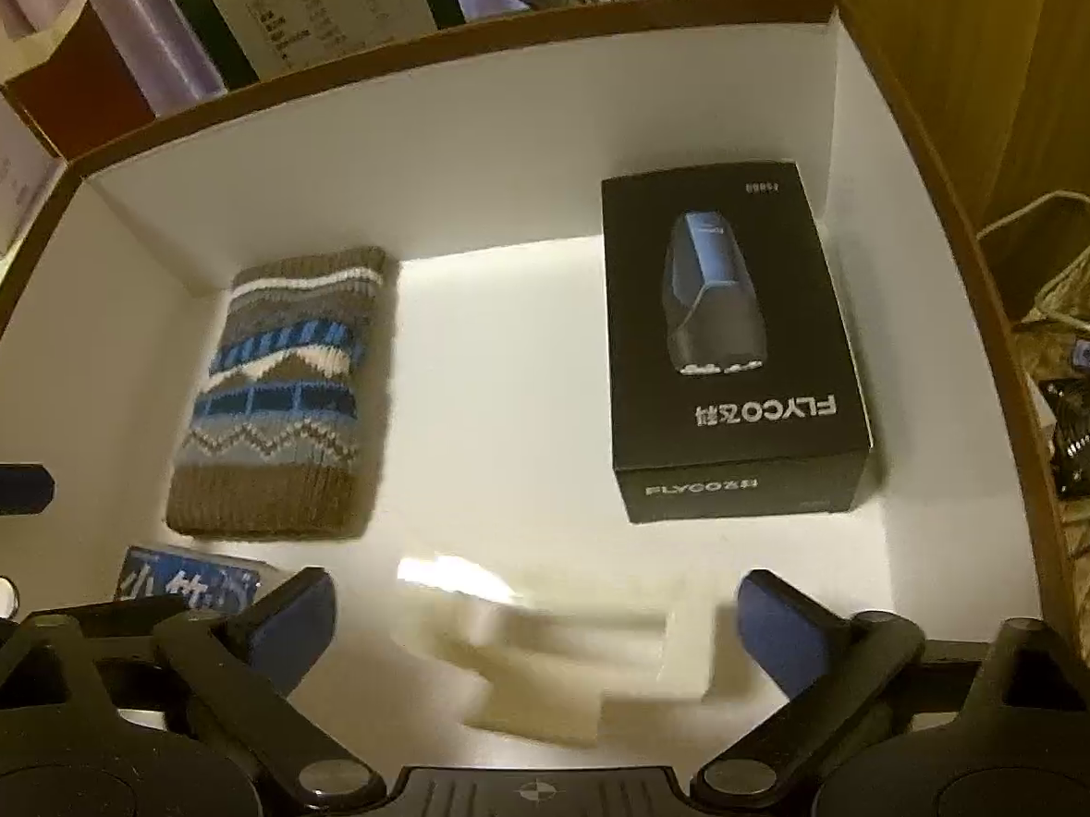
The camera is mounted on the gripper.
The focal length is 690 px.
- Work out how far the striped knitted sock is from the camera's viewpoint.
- about 0.260 m
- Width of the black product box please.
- about 0.078 m
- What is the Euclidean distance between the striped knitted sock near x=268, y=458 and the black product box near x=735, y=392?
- about 0.177 m
